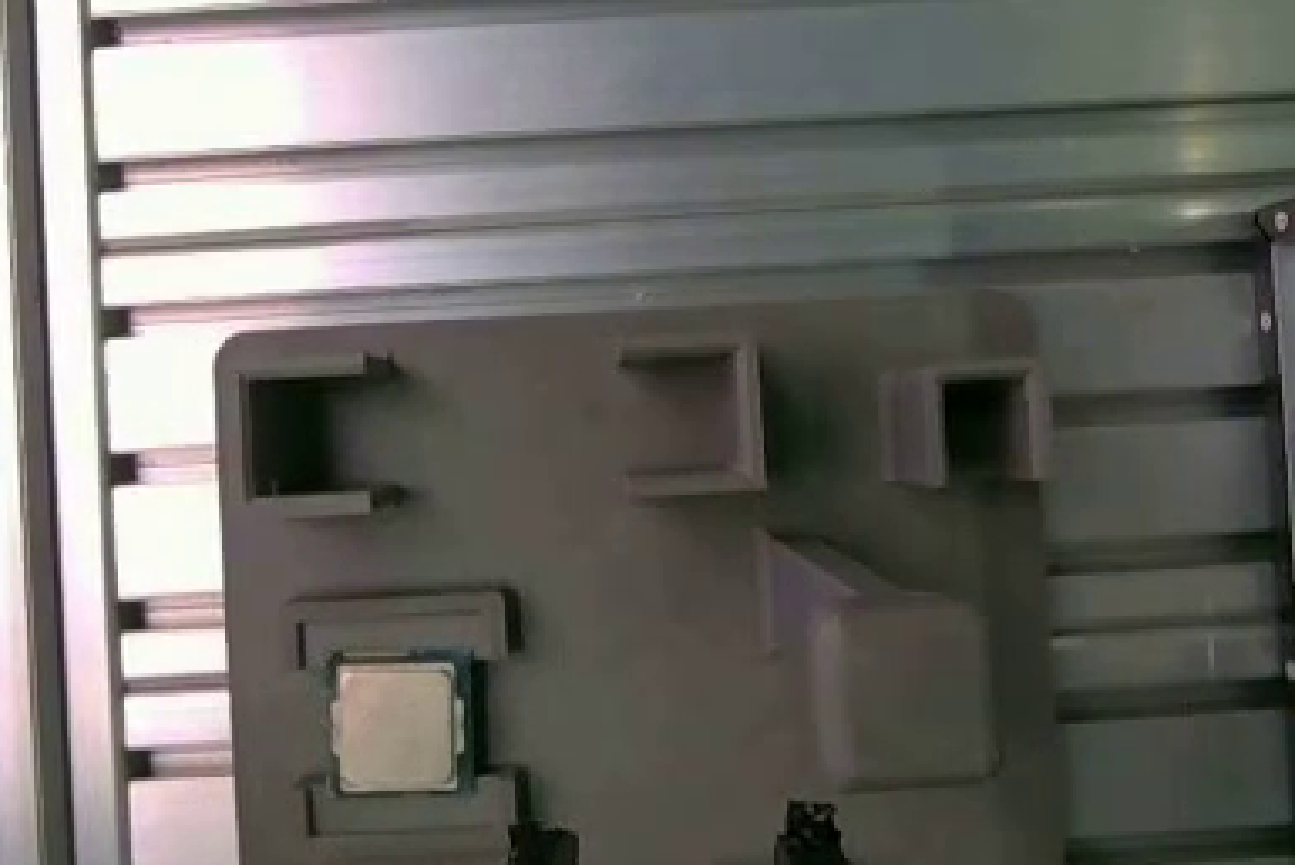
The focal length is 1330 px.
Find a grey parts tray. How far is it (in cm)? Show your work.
Location: (694, 567)
Edges: (232, 652), (1045, 616)
Apparent size = sqrt((1045 - 232)**2 + (652 - 616)**2) = 814 px
Actual size ~ 21.7 cm
Distance from the camera = focal length * actual size / apparent size = 1330 * 21.7 / 814 = 35.5 cm
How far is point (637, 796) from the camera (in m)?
0.352
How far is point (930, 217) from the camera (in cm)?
36.4
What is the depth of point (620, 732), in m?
0.352
